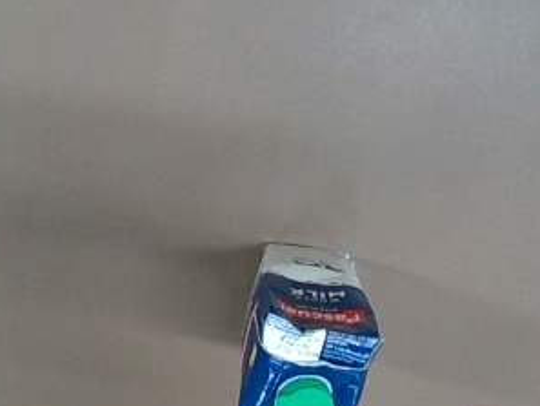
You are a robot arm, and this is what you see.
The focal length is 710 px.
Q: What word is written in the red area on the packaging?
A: Pascual
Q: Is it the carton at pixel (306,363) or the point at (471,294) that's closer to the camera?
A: the carton at pixel (306,363)
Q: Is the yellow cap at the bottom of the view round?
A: The cap looks round, but it is green rather than yellow.
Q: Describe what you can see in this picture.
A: A blue and white Pascual milk carton with a green cap stands near the bottom of the view, partly cut off by the edge. The surface around it is plain and greyish brown, with soft shadows on it. Nothing else is in sight.
